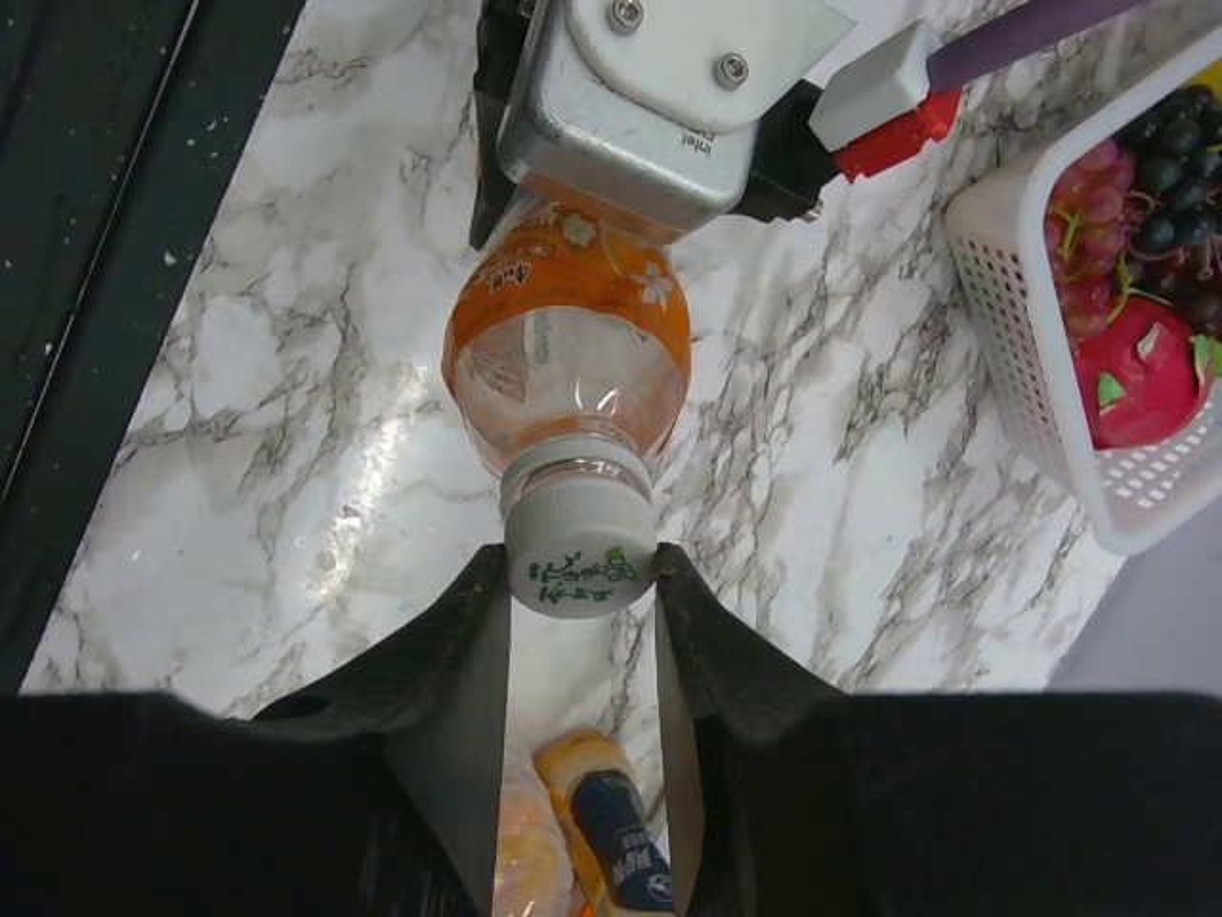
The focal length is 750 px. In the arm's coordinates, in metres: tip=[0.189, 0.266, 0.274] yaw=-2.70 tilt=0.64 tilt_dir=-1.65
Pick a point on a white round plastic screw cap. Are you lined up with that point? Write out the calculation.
White round plastic screw cap: at (579, 554)
Going straight down, the gripper lands at: (585, 561)
Offset right in the image ≈ -0.004 m
Offset up in the image ≈ 0.006 m
Image right, in the arm's axes = (cos(yaw), sin(yaw)) = (cos(-2.70), sin(-2.70)) = (-0.904, -0.427)
Image up, in the arm's axes = (-sin(yaw), cos(yaw)) = (0.427, -0.904)
Move = offset right × image right + offset up × image up = -0.004 × (-0.904, -0.427) + 0.006 × (0.427, -0.904) = (0.006, -0.004) m
Goal = tip + move = (0.189, 0.266) + (0.006, -0.004) = (0.195, 0.262) m
Length of the move = √(0.006² + (-0.004)²) = 0.007 m
Lined up (within 0.02 m)? 0.007 < 0.02, so yes
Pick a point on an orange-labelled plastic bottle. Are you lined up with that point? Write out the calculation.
Orange-labelled plastic bottle: at (568, 363)
Going straight down, the gripper lands at: (585, 561)
Offset right in the image ≈ 0.004 m
Offset up in the image ≈ 0.036 m
Image right, in the arm's axes = (cos(yaw), sin(yaw)) = (cos(-2.70), sin(-2.70)) = (-0.904, -0.427)
Image up, in the arm's axes = (-sin(yaw), cos(yaw)) = (0.427, -0.904)
Move = offset right × image right + offset up × image up = 0.004 × (-0.904, -0.427) + 0.036 × (0.427, -0.904) = (0.012, -0.034) m
Goal = tip + move = (0.189, 0.266) + (0.012, -0.034) = (0.201, 0.232) m
Length of the move = √(0.012² + (-0.034)²) = 0.036 m
Lined up (within 0.02 m)? 0.036 ≥ 0.02, so no
